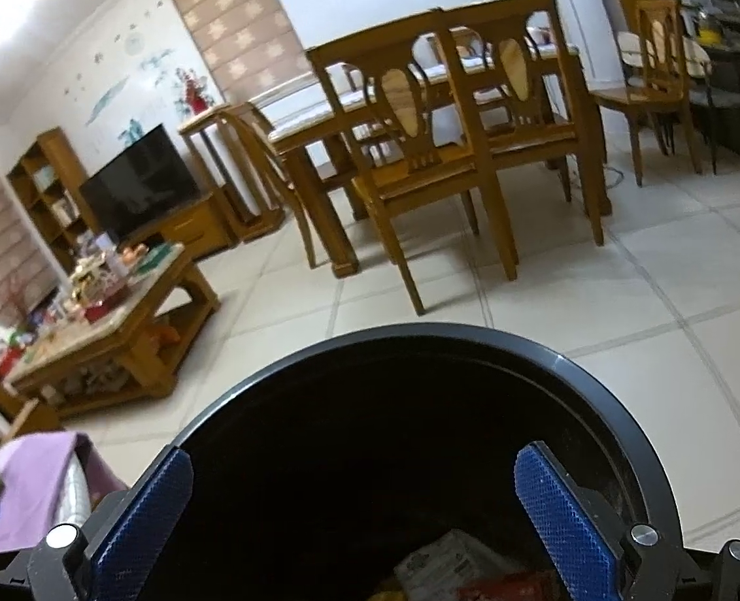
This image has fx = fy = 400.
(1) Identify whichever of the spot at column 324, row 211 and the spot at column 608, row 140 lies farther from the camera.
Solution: the spot at column 608, row 140
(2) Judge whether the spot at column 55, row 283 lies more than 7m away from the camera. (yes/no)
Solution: no
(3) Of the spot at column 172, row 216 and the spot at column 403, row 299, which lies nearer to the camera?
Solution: the spot at column 403, row 299
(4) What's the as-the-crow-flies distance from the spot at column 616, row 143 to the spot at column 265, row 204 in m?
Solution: about 2.71m
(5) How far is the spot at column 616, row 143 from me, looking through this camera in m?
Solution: about 2.28m
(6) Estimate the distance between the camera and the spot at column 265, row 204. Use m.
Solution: about 3.16m
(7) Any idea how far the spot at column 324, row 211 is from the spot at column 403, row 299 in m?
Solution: about 0.57m
